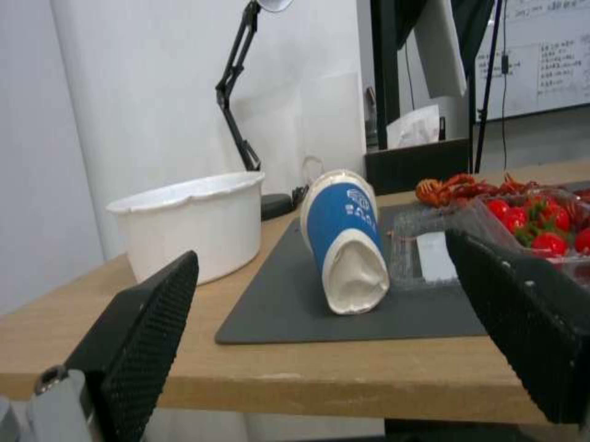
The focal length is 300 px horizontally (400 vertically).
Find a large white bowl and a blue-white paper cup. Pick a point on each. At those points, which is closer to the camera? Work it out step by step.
Large white bowl: pixel (208, 215), depth ≈ 37.4 cm
Blue-white paper cup: pixel (338, 207), depth ≈ 29.5 cm
Compare the depths: 29.5 < 37.4
Answer: blue-white paper cup
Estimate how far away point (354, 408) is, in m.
0.208
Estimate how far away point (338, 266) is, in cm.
26.3
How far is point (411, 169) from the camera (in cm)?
69.8
